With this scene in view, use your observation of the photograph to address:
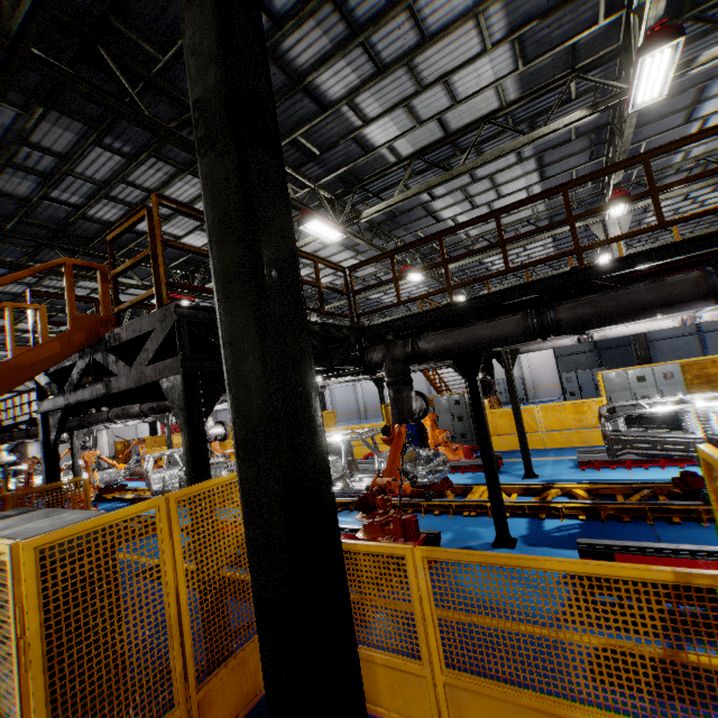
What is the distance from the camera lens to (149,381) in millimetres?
4207

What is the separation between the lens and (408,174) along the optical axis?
10.1m

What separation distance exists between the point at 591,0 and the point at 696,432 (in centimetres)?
776

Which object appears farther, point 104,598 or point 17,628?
point 104,598

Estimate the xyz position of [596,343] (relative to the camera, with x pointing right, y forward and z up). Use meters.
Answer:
(12.38, 18.73, 0.79)

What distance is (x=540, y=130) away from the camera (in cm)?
829

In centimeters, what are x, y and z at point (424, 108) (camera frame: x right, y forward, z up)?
(153, 839, 586)

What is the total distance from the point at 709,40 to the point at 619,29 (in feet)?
8.24

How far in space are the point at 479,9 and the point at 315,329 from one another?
20.6ft

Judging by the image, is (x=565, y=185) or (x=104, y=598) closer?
(x=104, y=598)

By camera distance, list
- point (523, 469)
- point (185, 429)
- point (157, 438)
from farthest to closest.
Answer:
point (157, 438) > point (523, 469) > point (185, 429)

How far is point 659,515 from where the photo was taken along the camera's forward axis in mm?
5969

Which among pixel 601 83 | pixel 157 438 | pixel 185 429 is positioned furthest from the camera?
pixel 157 438

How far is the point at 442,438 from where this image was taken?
1101cm

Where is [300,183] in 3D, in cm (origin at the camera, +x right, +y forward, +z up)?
(-172, 1048, 512)

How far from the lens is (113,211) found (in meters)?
10.4

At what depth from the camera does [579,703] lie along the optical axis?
2.45 metres

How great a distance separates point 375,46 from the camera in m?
6.70

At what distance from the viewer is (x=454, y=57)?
7203 mm

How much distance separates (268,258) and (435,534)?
5472 millimetres

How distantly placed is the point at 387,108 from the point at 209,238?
25.7ft

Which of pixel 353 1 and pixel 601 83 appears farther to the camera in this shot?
pixel 601 83

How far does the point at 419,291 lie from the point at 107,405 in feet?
68.5
